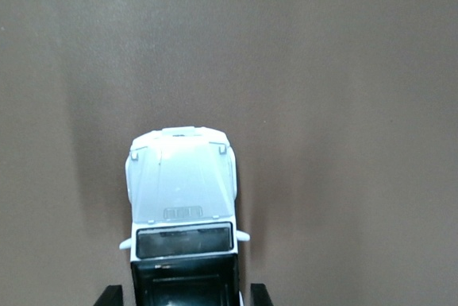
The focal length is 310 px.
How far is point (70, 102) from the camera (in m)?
0.158
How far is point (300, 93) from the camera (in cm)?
16.1
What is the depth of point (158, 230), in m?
0.130
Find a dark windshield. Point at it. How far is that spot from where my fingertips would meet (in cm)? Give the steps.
Where the fingertips would meet: at (187, 297), depth ≈ 16.4 cm
Dark windshield: at (196, 238), depth ≈ 12.8 cm
Ahead = object depth - fingertip depth = 12.8 - 16.4 = -3.6 cm
Right of the fingertips ≈ 0.6 cm
Down from the fingertips ≈ -3.9 cm
Straight-line distance = √(ahead² + right² + down²) = √((-3.6)² + 0.6² + (-3.9)²) = 5.3 cm
